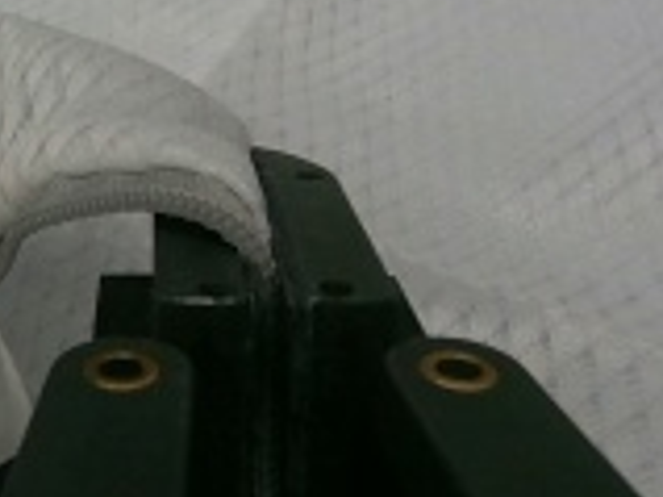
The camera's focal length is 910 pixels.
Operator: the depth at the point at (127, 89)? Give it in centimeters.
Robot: roughly 10.5 centimeters
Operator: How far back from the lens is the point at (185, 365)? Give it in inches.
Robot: roughly 2.8 inches
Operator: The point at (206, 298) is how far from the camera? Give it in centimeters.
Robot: roughly 8.0 centimeters
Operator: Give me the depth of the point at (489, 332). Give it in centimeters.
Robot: roughly 16.7 centimeters
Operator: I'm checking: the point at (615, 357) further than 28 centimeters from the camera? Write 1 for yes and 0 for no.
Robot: 0
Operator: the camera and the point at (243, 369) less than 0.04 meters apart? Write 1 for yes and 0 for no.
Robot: 0
